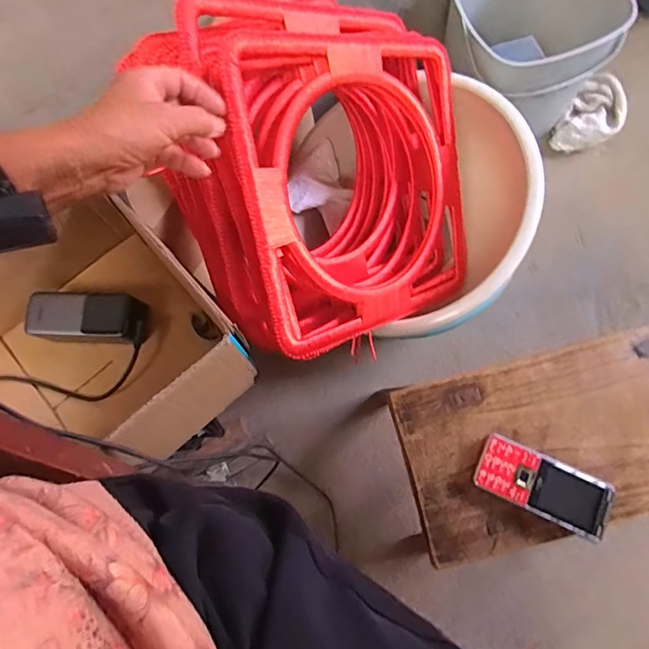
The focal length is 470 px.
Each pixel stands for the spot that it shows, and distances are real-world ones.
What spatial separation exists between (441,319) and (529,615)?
0.482m

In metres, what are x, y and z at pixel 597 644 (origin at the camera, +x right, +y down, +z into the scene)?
(0.402, 0.471, 0.698)

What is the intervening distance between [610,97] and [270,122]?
2.466 ft

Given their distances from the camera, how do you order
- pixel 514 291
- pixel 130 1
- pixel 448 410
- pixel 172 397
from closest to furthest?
pixel 172 397 → pixel 448 410 → pixel 130 1 → pixel 514 291

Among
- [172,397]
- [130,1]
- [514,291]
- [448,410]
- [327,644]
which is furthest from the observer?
[514,291]

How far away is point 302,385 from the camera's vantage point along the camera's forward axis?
81.2 cm

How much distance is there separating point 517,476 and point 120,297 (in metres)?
0.487

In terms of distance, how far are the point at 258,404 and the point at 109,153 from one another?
1.752ft

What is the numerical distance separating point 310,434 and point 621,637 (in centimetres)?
54.8

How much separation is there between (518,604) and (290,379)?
49.3 cm

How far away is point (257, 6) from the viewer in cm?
49.9

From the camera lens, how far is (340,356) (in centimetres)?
82.3

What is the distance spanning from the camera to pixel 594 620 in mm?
706

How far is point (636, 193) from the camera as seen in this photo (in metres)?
0.887

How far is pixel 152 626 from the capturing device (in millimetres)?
225

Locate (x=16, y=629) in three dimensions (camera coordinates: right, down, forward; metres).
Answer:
(-0.106, 0.105, 0.164)

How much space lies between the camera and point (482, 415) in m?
0.492

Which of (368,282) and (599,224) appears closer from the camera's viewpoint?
(368,282)

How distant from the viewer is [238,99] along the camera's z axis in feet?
1.503

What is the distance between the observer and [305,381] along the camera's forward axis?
0.814 metres

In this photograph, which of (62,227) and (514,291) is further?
(514,291)

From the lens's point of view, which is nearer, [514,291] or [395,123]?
[395,123]

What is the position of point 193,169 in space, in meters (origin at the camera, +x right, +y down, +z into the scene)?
(-0.119, -0.140, 0.429)
